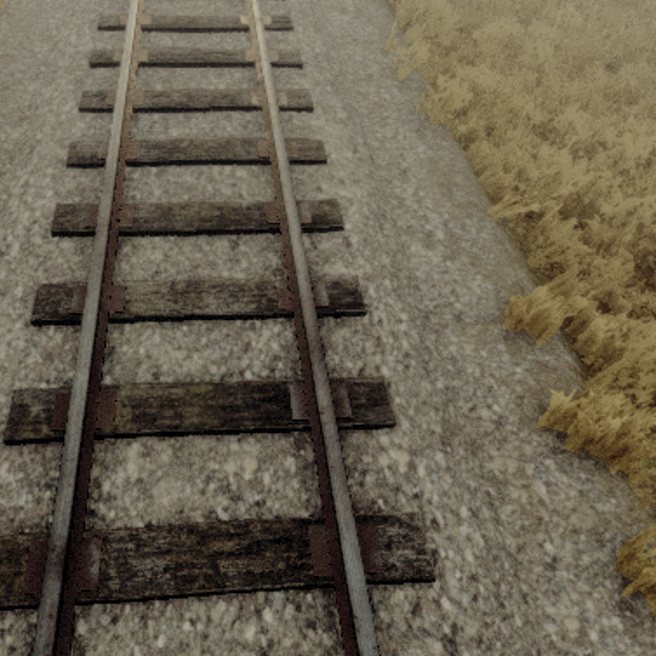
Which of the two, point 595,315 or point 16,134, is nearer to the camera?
point 595,315

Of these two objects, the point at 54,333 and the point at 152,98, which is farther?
the point at 152,98

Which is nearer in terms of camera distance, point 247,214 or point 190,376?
point 190,376

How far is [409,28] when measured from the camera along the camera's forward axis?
9.33 m

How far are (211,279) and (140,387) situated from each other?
1.13m

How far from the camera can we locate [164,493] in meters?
3.18

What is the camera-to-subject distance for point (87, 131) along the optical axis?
5.56 metres

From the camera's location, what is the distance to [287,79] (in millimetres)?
6695

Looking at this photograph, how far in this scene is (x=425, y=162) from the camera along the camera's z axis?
6.15m

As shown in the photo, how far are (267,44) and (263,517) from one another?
6.19 metres

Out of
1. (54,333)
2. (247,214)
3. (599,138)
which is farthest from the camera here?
(599,138)

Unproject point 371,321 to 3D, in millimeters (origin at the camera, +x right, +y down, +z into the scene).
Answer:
(303, -38, 4347)

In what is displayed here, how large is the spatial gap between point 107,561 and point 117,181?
3423mm

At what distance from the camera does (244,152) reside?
5525mm

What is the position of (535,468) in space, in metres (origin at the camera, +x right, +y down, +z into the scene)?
(1.35, 0.95, 3.87)

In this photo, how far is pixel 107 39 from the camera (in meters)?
6.91

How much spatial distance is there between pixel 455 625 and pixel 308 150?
437cm

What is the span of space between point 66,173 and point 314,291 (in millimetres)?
2703

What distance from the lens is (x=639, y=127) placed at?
295 inches

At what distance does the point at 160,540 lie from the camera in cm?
294

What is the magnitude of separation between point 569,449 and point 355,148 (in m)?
3.59

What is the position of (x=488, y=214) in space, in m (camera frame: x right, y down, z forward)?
(1.51, -1.07, 5.79)

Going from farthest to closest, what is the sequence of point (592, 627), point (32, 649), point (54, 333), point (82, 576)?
point (54, 333) > point (592, 627) > point (82, 576) > point (32, 649)
